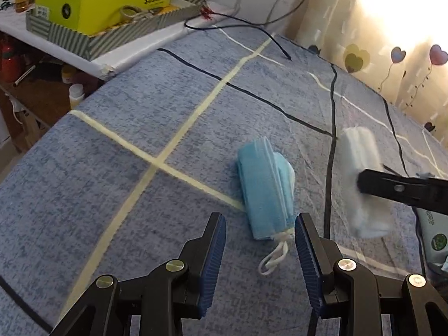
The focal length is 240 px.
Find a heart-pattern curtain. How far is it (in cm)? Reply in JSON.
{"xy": [435, 14], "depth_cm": 43.2}
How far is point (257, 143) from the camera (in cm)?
20.5
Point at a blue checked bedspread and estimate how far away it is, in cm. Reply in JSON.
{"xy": [123, 139], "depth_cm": 18.5}
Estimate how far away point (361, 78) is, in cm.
55.3
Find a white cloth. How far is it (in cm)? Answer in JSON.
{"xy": [361, 151], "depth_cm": 19.3}
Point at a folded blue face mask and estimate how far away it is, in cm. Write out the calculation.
Pixel: (266, 188)
Endpoints: (245, 210), (294, 200)
Apparent size = √((294 − 245)² + (210 − 200)²) = 50 px
Physical size ≈ 3.9 cm
Distance from the camera = focal length × physical size ÷ apparent size = 240 × 3.9 ÷ 50 = 18.7 cm
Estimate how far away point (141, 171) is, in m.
0.175
